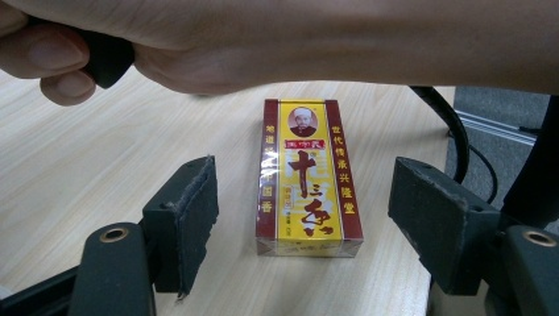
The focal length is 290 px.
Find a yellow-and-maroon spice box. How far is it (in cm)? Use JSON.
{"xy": [307, 219], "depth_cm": 16.0}
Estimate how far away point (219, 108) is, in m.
0.257
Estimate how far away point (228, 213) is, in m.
0.190
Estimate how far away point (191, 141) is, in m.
0.231
